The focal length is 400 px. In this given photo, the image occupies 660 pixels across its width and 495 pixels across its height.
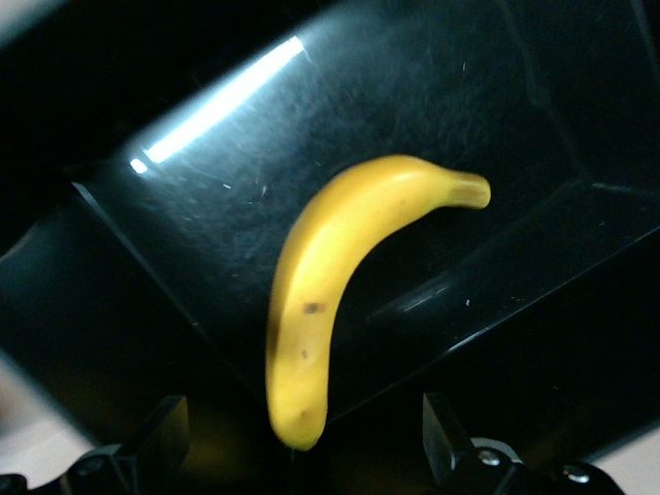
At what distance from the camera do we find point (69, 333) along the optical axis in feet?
0.510

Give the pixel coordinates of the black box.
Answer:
(206, 206)

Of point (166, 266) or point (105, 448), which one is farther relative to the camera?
point (166, 266)

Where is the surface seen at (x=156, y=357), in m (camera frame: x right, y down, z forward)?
(-0.086, 0.051, 0.194)

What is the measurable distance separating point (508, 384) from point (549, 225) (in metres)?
0.097

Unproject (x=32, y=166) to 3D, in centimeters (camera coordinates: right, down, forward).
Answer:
(-13.9, -3.9, 18.3)

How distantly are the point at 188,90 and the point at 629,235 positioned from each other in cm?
27.0

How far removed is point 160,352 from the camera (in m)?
0.199

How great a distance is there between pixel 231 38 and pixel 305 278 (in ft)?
0.401

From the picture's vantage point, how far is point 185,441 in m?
0.146

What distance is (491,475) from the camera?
0.318 ft

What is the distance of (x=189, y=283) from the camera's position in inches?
9.05

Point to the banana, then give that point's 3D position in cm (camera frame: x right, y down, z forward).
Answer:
[330,278], at (-0.1, 1.3, 19.3)

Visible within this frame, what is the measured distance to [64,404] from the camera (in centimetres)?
13.7

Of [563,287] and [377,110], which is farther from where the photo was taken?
[563,287]

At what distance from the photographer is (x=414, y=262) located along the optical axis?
0.782 ft

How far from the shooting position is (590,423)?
0.174 meters

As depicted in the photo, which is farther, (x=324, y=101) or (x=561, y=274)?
(x=561, y=274)

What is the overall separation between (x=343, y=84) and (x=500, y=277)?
148mm
